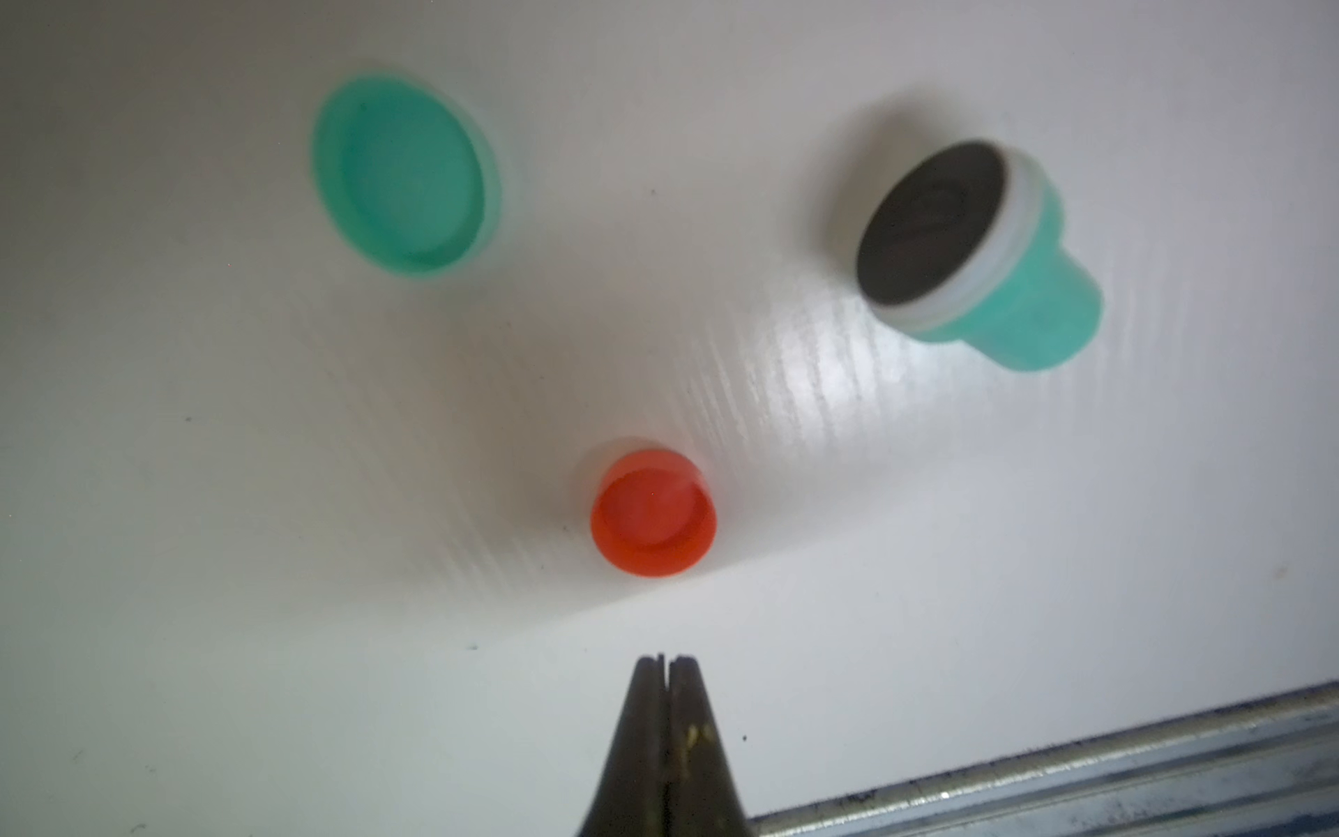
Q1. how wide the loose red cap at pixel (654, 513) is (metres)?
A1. 0.027m

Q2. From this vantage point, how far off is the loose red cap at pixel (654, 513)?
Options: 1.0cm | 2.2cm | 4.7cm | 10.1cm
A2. 10.1cm

